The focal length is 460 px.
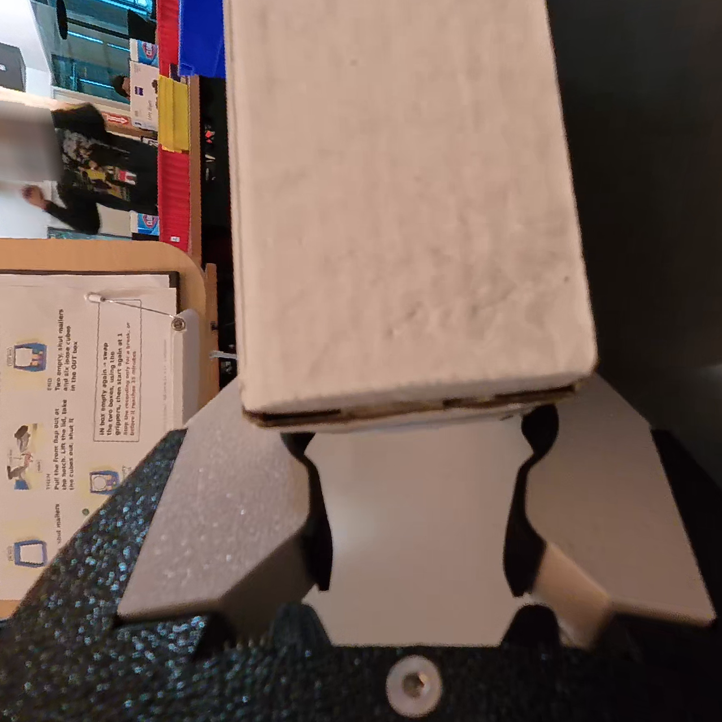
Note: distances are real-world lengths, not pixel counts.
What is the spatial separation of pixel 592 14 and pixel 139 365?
417mm

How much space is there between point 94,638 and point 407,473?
0.604ft

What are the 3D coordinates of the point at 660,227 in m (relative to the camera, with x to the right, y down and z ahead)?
(0.075, -0.033, 0.106)

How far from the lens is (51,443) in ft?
1.457

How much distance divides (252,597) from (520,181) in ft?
0.234

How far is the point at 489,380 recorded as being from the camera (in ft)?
0.203

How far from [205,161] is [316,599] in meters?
1.898

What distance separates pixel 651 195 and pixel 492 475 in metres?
0.107

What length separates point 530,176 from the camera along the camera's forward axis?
2.56 inches

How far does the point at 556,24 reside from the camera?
0.460 ft

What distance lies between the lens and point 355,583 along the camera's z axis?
305 millimetres

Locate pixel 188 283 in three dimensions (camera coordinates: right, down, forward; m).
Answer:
(-0.150, -0.069, 0.436)

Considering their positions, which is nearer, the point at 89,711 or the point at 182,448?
the point at 89,711

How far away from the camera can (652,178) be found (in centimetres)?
10.8

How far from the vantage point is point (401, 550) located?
0.787 ft

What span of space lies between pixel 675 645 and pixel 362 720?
4.0 cm

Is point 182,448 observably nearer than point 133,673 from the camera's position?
No

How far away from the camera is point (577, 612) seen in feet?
0.201

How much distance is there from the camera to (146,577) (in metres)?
0.068

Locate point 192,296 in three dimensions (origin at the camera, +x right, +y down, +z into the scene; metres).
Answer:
(-0.146, -0.057, 0.436)
